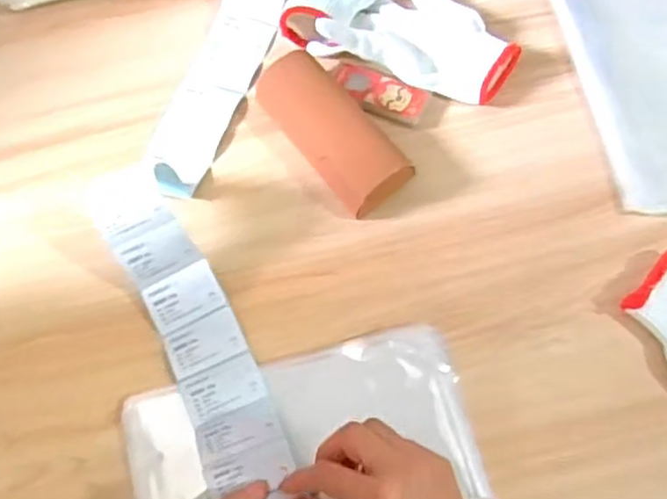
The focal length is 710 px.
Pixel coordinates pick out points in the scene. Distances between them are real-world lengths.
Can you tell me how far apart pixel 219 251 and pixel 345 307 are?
113 mm

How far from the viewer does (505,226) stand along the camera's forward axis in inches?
23.06

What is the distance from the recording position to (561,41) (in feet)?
2.17

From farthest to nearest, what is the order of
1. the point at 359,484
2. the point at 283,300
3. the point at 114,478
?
the point at 283,300 → the point at 114,478 → the point at 359,484

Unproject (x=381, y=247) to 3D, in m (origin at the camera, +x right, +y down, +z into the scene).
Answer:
(0.040, -0.002, 0.586)

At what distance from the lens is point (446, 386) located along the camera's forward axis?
530 mm

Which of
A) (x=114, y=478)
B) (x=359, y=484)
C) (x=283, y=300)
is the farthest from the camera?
(x=283, y=300)

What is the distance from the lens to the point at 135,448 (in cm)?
52.0

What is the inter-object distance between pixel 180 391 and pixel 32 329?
14.2 centimetres

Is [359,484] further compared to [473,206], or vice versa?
[473,206]

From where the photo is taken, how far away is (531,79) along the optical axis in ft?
2.13

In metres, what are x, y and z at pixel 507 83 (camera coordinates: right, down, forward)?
(0.161, -0.154, 0.654)

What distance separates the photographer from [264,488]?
0.46 meters

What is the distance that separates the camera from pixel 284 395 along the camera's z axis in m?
0.52

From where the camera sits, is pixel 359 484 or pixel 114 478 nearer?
pixel 359 484

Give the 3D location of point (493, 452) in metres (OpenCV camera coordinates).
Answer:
(0.118, 0.150, 0.522)

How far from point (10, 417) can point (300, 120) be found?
330 millimetres

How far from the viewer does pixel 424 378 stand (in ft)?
1.74

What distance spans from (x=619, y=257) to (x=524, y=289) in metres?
0.08

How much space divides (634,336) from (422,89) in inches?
10.84

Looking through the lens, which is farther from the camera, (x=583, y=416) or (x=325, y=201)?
(x=325, y=201)

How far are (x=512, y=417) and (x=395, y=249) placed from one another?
6.29 inches

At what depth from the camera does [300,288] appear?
581mm
